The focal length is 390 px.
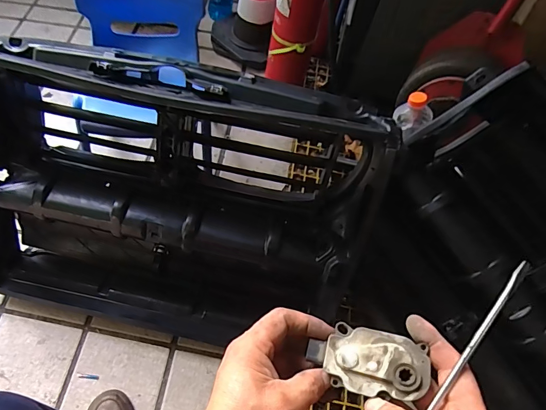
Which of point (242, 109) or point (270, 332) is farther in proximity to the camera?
point (242, 109)

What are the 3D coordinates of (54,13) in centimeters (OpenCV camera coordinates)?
(-81.8, -70.6, 142.8)

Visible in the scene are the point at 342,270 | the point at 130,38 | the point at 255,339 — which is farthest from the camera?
the point at 130,38

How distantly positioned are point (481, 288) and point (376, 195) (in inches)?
13.72

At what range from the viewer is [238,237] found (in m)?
0.751

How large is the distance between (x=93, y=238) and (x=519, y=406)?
0.986 metres

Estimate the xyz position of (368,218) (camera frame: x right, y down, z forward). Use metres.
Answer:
(0.154, 0.027, 0.667)

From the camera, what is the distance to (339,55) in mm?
1301

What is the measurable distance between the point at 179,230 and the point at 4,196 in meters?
0.371

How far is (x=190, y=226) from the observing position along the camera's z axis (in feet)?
2.439

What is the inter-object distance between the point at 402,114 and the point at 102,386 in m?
0.979

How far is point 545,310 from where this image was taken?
82.7 cm

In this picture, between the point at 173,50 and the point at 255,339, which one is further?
the point at 173,50

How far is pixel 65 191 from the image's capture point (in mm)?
741

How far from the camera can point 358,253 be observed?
0.689 m

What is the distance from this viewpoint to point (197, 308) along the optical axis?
86.8 cm

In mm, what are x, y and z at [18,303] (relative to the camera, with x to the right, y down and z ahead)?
(-616, 237, 838)

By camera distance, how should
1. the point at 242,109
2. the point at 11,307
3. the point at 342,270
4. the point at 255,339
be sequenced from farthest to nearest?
the point at 11,307 > the point at 342,270 > the point at 242,109 > the point at 255,339

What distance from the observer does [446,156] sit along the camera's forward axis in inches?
39.88

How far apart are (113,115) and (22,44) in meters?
0.223

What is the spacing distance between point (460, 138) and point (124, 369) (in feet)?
3.226

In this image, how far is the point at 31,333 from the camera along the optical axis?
2.673ft

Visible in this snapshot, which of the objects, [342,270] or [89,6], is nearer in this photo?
[342,270]
